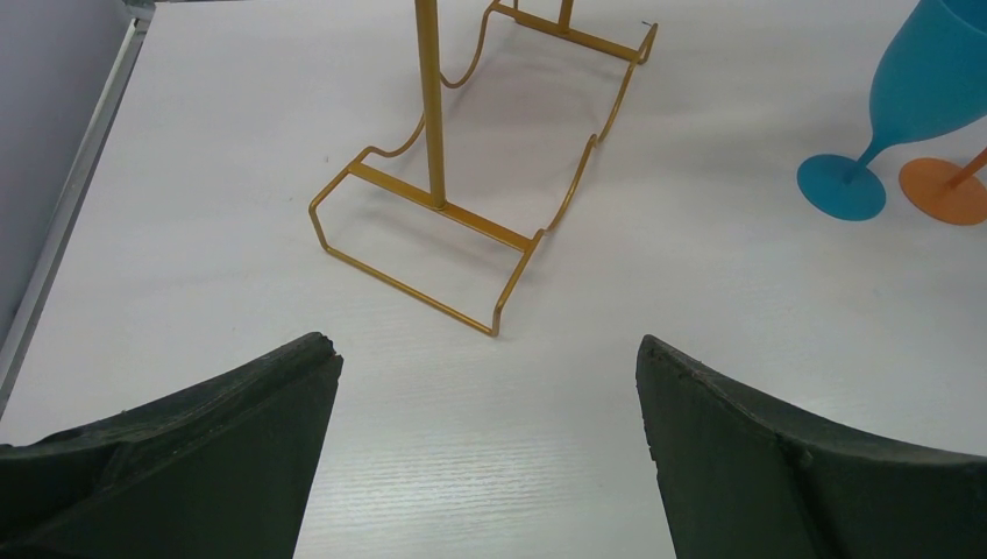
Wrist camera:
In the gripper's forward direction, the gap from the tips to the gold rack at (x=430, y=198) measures 18.5 centimeters.
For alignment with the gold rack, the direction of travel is left.
